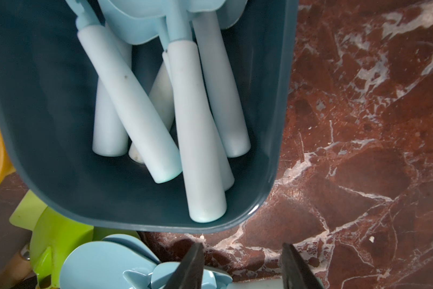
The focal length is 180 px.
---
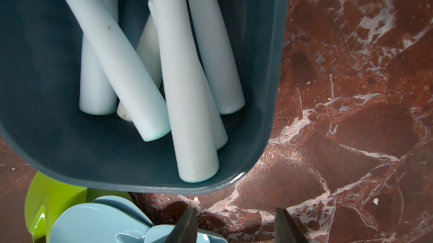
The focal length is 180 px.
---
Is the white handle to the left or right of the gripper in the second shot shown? Left
